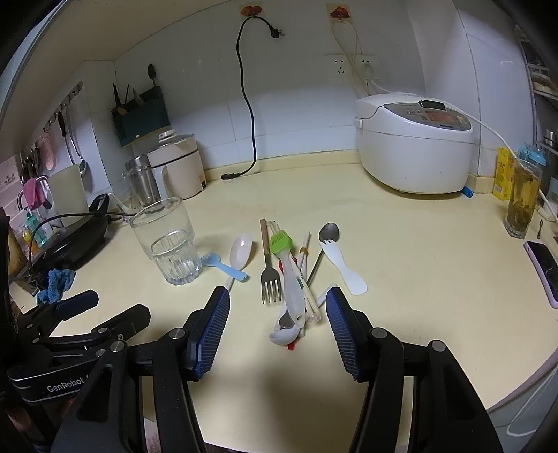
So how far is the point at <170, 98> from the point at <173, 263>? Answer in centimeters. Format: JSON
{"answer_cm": 65.3}
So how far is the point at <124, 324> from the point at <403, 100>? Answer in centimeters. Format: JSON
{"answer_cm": 51.4}
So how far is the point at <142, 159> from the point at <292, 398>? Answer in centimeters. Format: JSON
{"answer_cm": 74.2}
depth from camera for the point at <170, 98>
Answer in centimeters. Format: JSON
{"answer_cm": 56.8}
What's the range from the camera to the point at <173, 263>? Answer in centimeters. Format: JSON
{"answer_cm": 26.1}
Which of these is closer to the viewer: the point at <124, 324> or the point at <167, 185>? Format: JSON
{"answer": "point at <124, 324>"}
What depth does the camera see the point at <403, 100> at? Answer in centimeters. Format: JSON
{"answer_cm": 29.7}
